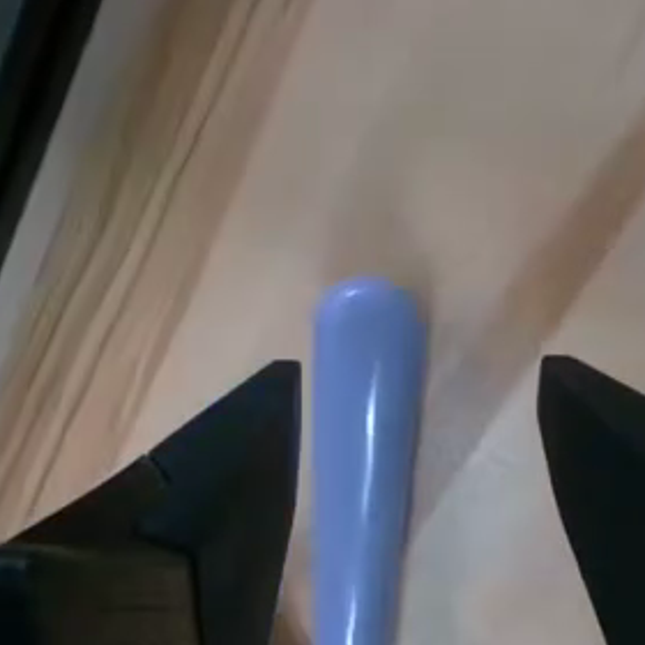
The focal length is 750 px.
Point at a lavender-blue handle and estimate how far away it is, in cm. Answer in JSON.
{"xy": [369, 323], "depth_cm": 11.6}
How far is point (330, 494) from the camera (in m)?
0.12
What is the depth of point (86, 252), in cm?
12.8
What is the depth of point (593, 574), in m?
0.09
